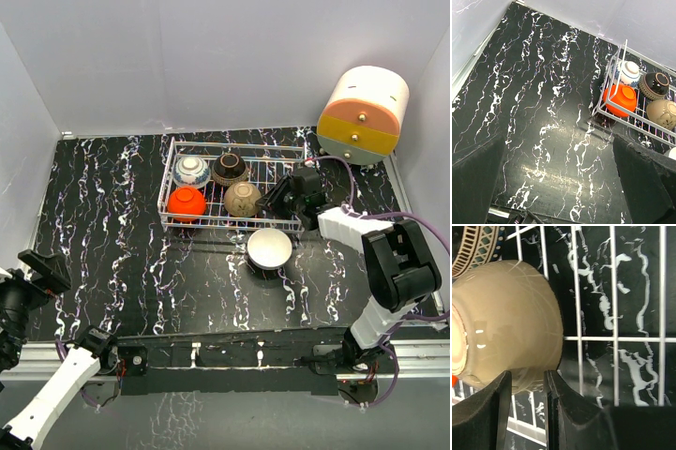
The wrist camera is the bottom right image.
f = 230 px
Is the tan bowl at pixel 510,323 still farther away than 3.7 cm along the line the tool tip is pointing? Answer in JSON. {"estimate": false}
